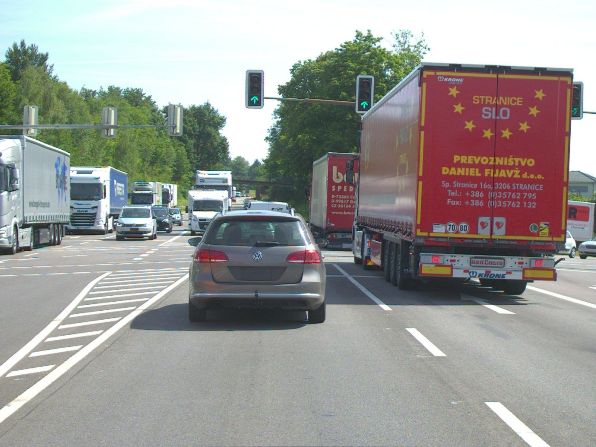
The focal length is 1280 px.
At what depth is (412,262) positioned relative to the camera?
24.3 metres

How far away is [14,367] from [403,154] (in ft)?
48.9

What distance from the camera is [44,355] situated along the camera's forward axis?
42.7ft

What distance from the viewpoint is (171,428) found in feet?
28.7

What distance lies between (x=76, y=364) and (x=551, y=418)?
193 inches

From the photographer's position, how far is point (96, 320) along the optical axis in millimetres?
16974

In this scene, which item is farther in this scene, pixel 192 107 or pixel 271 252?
pixel 192 107

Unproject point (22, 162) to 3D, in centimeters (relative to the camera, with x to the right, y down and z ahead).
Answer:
(-912, -201, 4214)

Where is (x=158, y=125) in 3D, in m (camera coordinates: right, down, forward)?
(-6.08, -4.26, 55.65)

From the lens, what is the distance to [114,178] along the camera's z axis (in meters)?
74.8

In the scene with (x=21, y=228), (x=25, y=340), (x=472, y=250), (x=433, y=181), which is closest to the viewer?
(x=25, y=340)

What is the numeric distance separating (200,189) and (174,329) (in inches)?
2276

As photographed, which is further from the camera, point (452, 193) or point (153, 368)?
point (452, 193)

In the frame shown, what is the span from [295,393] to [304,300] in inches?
190

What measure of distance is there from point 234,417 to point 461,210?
40.5ft

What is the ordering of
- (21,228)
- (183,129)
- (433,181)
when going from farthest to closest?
(183,129) > (21,228) > (433,181)

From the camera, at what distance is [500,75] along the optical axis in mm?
20993

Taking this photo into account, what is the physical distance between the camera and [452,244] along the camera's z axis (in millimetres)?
21109

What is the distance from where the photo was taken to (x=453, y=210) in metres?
21.1

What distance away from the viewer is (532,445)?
27.0 ft

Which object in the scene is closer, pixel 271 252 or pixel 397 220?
pixel 271 252

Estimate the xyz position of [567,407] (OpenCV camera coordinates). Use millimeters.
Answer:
(2111, 1433, 9999)

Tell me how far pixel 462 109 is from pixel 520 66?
120 cm
